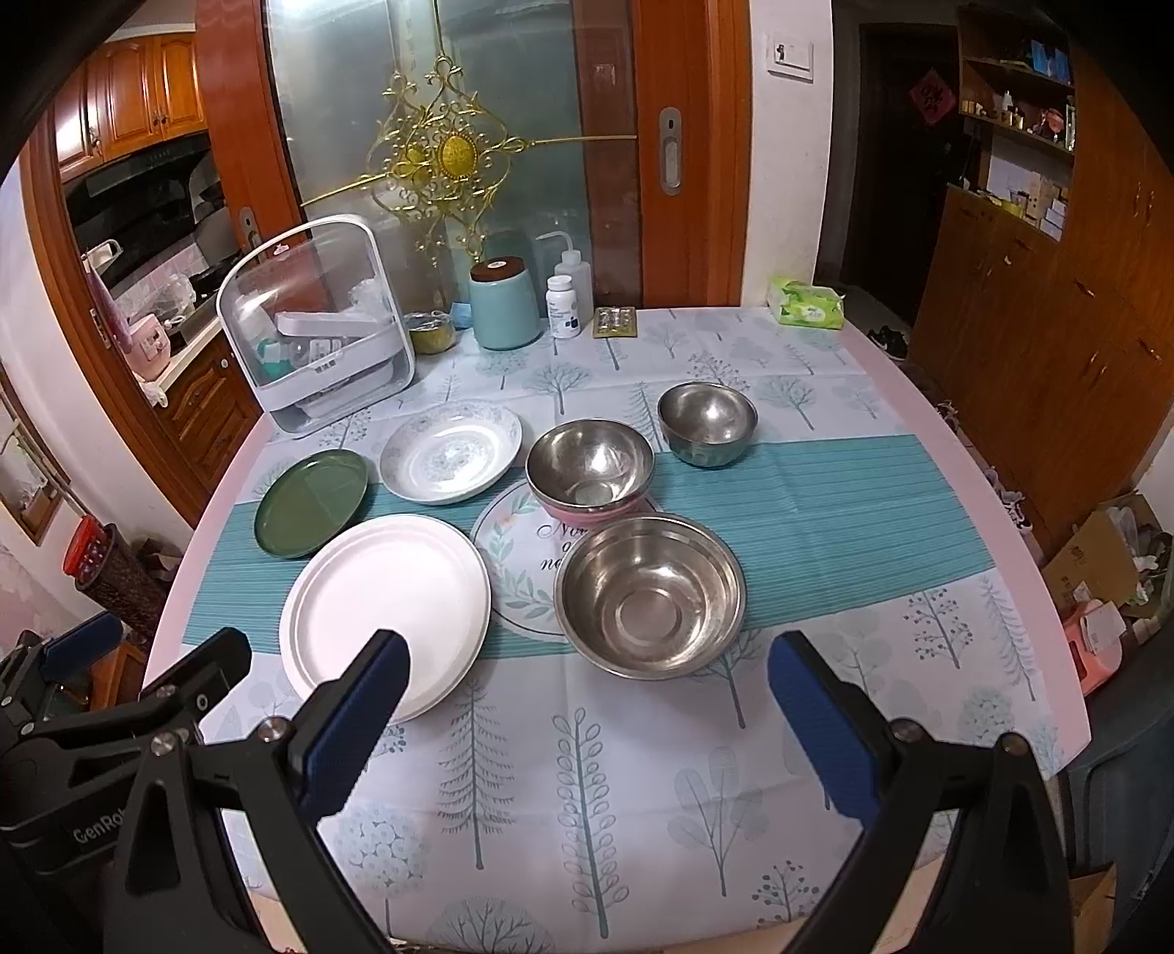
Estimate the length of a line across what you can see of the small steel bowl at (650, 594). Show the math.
Physical size ≈ 14.8 cm
Edge pixels: (555, 596), (745, 596)
Size in pixels = 745 - 555 = 190 px
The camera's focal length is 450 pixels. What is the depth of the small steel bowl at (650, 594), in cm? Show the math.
Distance = focal length * physical size / size in pixels = 450 * 14.8 / 190 = 35.1 cm
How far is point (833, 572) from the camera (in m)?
0.39
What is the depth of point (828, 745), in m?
0.08
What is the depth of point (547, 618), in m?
0.38
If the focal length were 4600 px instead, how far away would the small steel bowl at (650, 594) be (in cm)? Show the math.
Distance = focal length * physical size / size in pixels = 4600 * 14.8 / 190 = 358.3 cm
